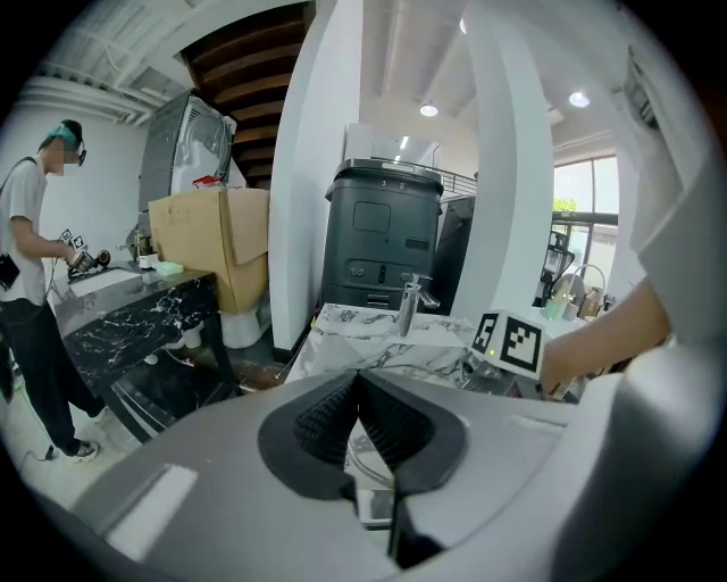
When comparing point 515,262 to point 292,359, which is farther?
point 292,359

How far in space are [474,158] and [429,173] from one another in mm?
5470

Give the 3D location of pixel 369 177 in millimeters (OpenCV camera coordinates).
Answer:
(37, -482, 662)

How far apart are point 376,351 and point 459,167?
5930 mm

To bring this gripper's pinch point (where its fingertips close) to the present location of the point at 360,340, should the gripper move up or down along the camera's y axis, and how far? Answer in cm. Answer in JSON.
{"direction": "down", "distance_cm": 7.5}

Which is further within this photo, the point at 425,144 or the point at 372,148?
the point at 425,144

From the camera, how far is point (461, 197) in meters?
0.893

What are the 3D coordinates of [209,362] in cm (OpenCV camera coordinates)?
(-79.9, 38.3, 68.6)

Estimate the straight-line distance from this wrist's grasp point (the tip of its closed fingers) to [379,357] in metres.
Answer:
0.351

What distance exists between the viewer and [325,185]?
42.18 inches

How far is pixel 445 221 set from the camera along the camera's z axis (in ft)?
3.326

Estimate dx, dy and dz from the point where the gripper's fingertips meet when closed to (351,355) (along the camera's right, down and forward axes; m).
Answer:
(-0.034, 0.120, 0.324)

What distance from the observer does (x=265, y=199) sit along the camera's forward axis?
60.0cm

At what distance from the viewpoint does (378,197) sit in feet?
2.257

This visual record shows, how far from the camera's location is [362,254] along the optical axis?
76.5cm

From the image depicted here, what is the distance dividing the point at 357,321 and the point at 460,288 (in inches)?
20.38

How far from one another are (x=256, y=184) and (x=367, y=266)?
261.3 centimetres

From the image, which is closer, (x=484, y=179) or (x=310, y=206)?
(x=484, y=179)

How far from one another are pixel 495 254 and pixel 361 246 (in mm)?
533

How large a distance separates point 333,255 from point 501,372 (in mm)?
756

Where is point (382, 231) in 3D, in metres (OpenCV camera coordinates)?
(0.093, -0.258, 0.733)

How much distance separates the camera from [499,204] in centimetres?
46.3

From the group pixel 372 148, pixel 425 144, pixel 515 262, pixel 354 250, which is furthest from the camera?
pixel 425 144

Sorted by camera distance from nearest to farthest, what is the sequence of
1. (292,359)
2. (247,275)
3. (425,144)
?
1. (247,275)
2. (292,359)
3. (425,144)

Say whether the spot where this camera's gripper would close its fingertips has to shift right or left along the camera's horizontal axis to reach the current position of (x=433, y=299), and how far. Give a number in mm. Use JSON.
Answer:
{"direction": "right", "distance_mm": 137}

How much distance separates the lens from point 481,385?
0.166 metres

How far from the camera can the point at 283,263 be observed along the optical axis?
27.66 inches
